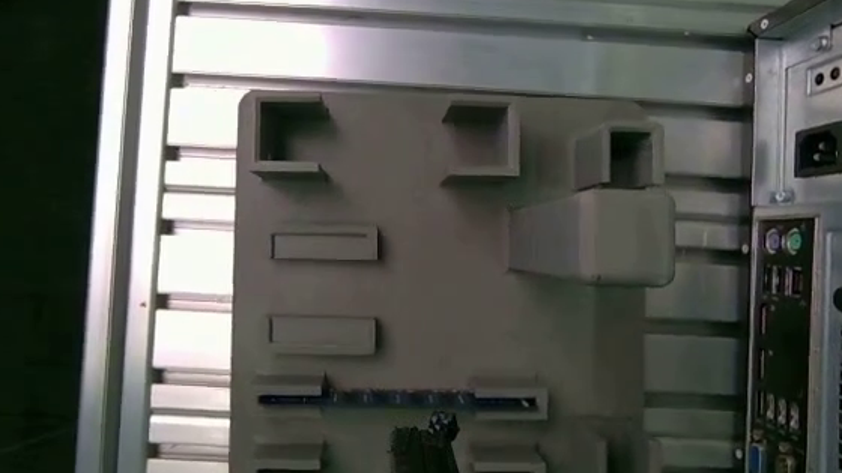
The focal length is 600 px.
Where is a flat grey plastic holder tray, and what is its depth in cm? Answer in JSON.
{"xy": [400, 213], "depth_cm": 31.2}
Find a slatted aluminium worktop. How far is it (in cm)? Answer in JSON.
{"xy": [430, 32], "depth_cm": 32.3}
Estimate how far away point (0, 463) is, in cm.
111.4
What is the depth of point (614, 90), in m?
0.324
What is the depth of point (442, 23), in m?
0.323
